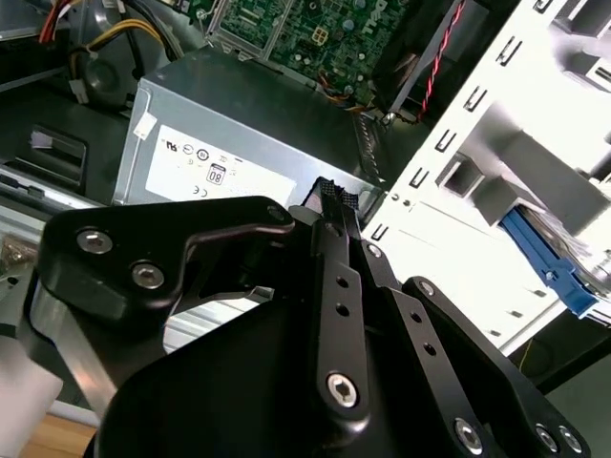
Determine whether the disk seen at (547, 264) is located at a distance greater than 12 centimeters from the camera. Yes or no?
yes
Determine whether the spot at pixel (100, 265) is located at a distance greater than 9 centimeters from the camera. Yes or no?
no
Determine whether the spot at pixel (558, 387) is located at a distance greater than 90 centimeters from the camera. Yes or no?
yes
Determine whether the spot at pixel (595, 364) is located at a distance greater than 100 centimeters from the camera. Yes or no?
yes
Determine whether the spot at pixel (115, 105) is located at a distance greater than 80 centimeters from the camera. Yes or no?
no
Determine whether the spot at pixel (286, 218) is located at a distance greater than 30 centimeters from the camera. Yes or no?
no
